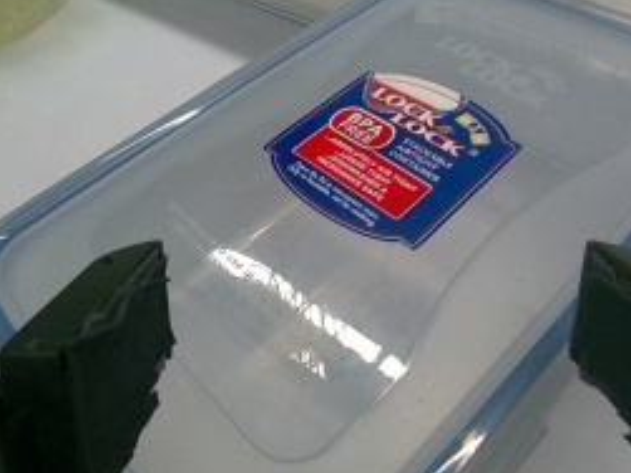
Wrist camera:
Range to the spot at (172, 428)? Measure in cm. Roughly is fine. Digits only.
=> 17
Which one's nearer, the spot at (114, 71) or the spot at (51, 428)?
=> spot at (51, 428)
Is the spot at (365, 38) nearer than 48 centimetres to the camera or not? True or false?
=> True
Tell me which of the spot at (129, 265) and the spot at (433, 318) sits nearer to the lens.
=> spot at (129, 265)
